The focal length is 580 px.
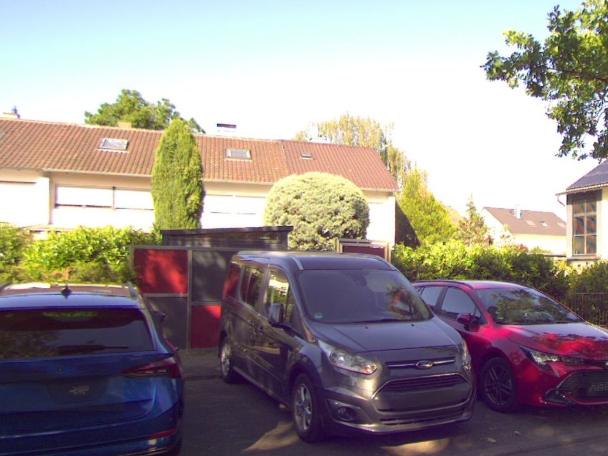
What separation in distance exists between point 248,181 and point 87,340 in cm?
2371

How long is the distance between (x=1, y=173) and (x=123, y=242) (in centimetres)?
1682

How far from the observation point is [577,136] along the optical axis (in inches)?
467

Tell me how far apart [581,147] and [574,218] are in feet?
78.2

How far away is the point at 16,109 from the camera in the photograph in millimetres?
31723

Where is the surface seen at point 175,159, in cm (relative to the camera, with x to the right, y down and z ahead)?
(-390, -202, 1915)

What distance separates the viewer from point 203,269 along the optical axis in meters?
10.9

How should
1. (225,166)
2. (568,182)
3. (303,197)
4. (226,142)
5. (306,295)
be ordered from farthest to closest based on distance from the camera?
(568,182), (226,142), (225,166), (303,197), (306,295)

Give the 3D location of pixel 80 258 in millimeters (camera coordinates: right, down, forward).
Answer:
(-3827, 538, 10983)

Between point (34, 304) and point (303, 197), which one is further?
point (303, 197)

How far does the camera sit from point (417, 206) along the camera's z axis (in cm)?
3322

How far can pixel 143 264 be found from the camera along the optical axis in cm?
1055

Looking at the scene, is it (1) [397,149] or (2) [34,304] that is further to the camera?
(1) [397,149]

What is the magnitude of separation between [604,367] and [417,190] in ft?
94.9

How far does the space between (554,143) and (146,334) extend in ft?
34.9

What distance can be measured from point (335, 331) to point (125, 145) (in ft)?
81.9

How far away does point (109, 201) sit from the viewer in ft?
88.4

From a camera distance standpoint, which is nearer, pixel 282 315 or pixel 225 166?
pixel 282 315

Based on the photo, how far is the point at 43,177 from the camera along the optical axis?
26.2m

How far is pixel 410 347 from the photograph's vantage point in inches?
206

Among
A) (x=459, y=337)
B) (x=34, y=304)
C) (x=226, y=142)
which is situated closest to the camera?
(x=34, y=304)

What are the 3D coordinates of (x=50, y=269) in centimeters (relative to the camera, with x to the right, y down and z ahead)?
(-401, 68, 1020)

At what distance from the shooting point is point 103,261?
1051 cm
